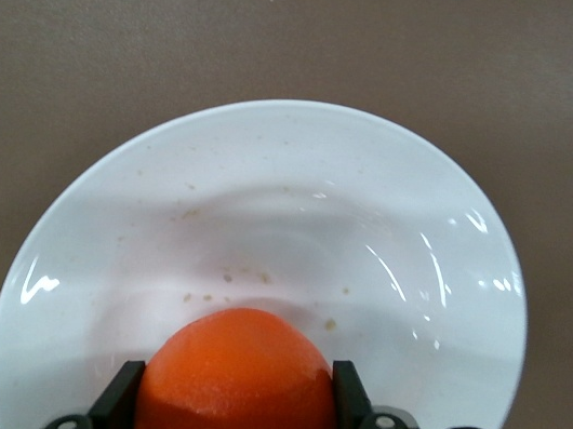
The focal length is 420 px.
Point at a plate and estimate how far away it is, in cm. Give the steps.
Position in the image: (370, 182)
Edge pixels: (9, 272), (520, 268)
Apparent size = √((520 - 9)² + (272 - 268)²) = 511 px
Physical size ≈ 20.5 cm
Distance from the camera = focal length × physical size / apparent size = 420 × 20.5 / 511 = 16.8 cm
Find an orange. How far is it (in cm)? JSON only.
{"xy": [236, 387], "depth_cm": 12.3}
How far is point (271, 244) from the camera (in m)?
0.186
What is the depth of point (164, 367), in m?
0.135
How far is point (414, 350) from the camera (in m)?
0.200
